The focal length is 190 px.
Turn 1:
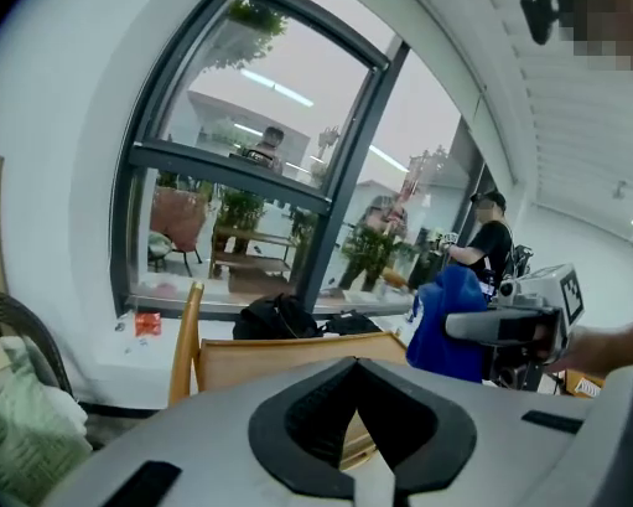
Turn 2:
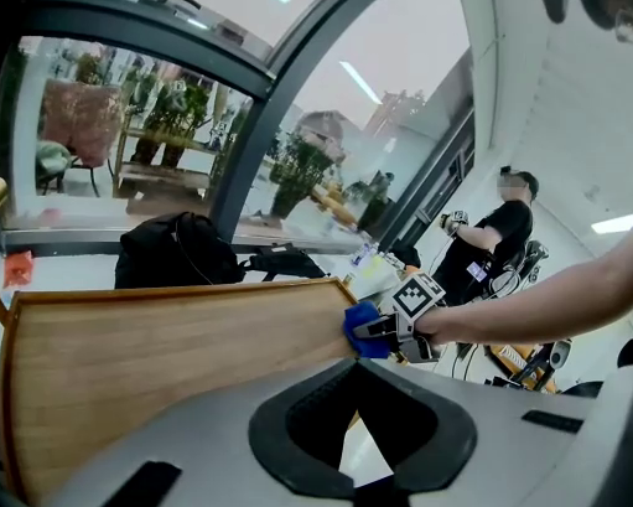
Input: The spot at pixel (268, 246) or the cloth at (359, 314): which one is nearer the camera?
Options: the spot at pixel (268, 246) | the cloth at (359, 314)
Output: the cloth at (359, 314)
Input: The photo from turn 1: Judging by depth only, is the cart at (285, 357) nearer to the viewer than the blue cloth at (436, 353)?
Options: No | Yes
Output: No
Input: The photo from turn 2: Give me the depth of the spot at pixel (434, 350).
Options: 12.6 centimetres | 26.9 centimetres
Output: 26.9 centimetres
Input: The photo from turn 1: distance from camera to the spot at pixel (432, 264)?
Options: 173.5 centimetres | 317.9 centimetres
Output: 173.5 centimetres
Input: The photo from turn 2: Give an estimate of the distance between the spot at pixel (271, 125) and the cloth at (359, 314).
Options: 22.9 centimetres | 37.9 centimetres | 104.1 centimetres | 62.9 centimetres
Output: 62.9 centimetres
